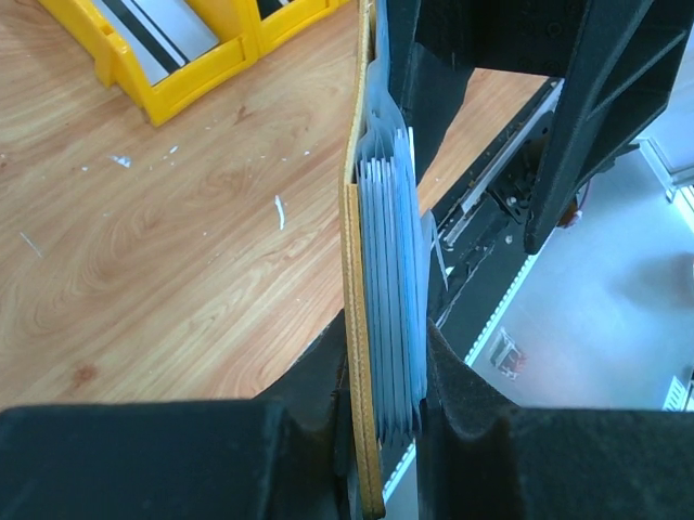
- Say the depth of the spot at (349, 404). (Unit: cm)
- 8.6 cm
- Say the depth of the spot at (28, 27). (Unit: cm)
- 39.8 cm
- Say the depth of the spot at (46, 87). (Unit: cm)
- 39.4 cm
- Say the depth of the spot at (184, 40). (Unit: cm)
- 43.4 cm
